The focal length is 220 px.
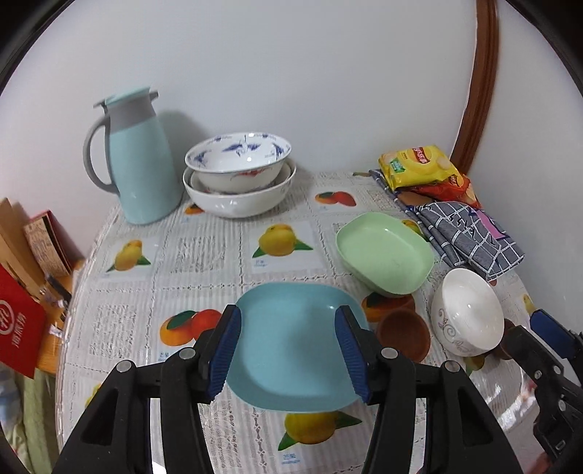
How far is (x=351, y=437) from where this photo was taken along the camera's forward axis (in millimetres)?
161

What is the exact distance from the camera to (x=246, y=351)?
0.214 metres

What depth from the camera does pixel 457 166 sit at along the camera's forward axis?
539 millimetres

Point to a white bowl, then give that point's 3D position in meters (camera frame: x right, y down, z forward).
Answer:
(466,314), at (0.263, 0.089, 0.244)

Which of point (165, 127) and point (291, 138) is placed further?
point (291, 138)

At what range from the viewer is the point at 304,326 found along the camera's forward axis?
9.39 inches

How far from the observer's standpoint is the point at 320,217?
1.233 ft

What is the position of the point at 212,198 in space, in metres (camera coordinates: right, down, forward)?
(-0.106, -0.078, 0.297)

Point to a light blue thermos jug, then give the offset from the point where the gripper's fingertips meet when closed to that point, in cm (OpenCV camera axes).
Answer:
(140,160), offset (-23.3, -18.2, 14.7)

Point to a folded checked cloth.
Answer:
(470,233)

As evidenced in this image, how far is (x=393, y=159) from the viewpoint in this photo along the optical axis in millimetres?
436

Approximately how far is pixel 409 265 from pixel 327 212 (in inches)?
6.63

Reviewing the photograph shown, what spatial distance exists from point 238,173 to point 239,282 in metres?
0.148

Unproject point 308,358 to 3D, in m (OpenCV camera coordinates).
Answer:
(0.022, 0.108, 0.213)

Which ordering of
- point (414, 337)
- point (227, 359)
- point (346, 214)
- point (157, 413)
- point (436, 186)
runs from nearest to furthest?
1. point (227, 359)
2. point (157, 413)
3. point (414, 337)
4. point (346, 214)
5. point (436, 186)

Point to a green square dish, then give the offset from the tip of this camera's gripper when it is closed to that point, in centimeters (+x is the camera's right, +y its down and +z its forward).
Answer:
(383, 252), offset (15.1, -3.7, 20.3)

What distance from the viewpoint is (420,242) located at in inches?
12.44

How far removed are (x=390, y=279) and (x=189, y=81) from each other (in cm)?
50.0

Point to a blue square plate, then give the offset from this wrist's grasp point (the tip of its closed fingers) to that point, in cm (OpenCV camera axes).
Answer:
[292, 346], offset (0.5, 6.3, 9.2)

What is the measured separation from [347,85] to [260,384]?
549 mm

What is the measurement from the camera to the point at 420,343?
0.689 ft

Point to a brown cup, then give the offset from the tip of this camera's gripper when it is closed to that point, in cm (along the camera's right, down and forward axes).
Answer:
[403,330], offset (13.6, 5.6, 9.8)

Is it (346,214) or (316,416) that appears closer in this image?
(316,416)
